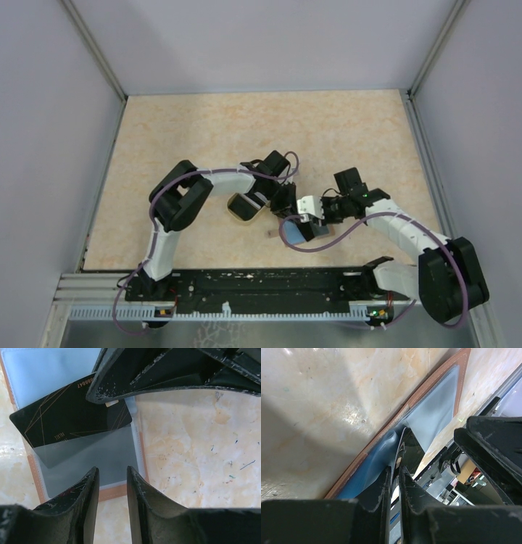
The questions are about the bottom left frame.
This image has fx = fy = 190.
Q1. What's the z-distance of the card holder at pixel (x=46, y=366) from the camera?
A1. ~14 centimeters

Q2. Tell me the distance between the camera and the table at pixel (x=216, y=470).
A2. ~23 centimeters

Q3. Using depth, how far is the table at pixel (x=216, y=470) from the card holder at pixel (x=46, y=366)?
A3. ~21 centimeters

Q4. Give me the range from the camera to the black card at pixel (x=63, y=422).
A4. ~15 centimeters

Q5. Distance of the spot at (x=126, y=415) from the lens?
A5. ~17 centimeters

